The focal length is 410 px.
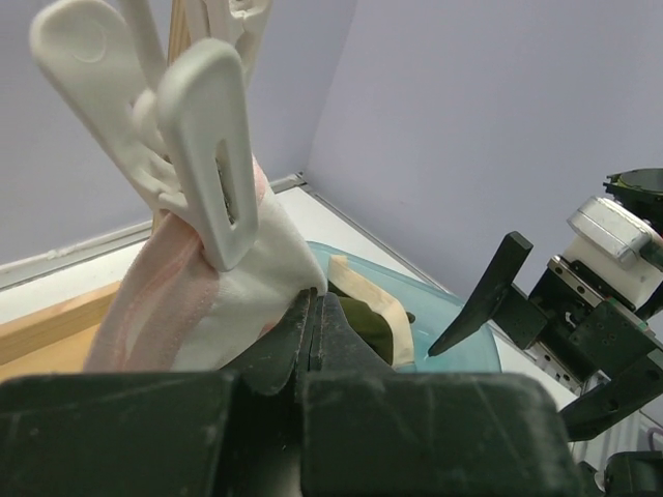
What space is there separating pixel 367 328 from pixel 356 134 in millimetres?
487

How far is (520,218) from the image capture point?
726 mm

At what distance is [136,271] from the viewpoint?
0.12 meters

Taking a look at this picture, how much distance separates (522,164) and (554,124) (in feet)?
0.26

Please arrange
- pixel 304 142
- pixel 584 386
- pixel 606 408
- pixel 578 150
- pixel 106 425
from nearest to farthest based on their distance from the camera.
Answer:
pixel 106 425 → pixel 606 408 → pixel 584 386 → pixel 578 150 → pixel 304 142

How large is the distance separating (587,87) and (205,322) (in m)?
0.68

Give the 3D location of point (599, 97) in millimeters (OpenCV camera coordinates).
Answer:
(390, -231, 591)

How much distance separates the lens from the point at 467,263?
32.46 inches

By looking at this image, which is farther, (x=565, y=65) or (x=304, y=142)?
(x=304, y=142)

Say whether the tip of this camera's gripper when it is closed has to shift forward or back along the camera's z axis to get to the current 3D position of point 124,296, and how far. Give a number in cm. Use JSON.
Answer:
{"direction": "back", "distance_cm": 2.7}

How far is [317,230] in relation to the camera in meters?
0.83

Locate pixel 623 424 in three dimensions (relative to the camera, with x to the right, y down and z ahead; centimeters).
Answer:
(49.0, 28.8, 68.0)

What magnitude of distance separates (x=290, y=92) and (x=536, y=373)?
0.69 metres

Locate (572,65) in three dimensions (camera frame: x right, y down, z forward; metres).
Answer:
(0.354, -0.281, 0.596)

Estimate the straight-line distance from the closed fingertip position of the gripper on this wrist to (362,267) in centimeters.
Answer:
51.4

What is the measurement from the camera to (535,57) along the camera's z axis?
0.62m

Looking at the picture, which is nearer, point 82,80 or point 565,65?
point 82,80

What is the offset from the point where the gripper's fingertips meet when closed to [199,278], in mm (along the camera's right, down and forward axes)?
(-36, -9, -25)

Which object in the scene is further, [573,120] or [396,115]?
[396,115]

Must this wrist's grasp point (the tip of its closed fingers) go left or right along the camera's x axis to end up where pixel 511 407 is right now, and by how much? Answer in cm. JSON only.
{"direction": "right", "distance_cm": 2.0}

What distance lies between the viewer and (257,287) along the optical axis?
13.9cm

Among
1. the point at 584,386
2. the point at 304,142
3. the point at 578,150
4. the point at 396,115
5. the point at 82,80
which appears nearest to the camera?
the point at 82,80

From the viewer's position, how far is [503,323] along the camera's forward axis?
0.36m

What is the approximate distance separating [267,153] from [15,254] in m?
0.47

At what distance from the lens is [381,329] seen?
0.55 meters

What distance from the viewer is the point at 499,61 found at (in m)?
0.65

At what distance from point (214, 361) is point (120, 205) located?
0.60 m
